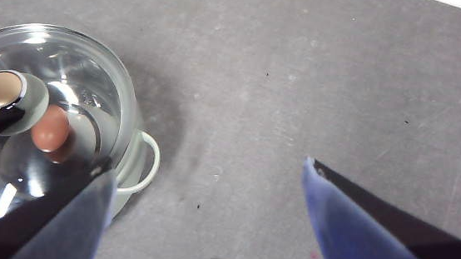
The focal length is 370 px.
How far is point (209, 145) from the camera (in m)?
0.538
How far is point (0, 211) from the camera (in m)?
0.381
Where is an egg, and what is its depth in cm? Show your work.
Pixel: (49, 132)
Opposite edges: (38, 147), (65, 113)
Size in pixels = √((65 - 38)² + (147 - 113)²) = 43 px
Real size ≈ 4.3 cm
Distance from the camera = focal length · real size / size in pixels = 370 · 4.3 / 43 = 37.0 cm
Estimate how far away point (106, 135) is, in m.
0.460
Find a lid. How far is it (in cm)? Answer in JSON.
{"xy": [47, 70], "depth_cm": 45.4}
